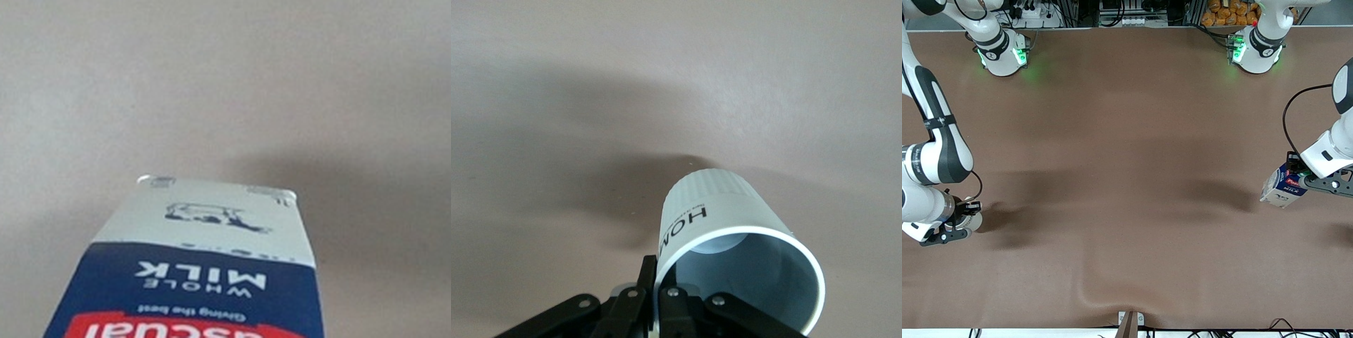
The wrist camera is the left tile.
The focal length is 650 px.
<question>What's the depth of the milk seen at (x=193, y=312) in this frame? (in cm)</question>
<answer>Looks like 14.8cm.</answer>
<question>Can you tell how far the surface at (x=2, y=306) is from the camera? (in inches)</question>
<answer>Approximately 17.7in.</answer>
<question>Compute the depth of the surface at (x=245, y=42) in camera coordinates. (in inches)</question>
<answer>That's 16.7in.</answer>
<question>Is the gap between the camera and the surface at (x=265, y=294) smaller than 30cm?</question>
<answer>Yes</answer>
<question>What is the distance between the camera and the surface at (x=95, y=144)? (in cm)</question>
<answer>Roughly 43.4cm from the viewpoint.</answer>
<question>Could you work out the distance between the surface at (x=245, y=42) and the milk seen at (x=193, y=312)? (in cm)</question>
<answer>My estimate is 29.9cm.</answer>
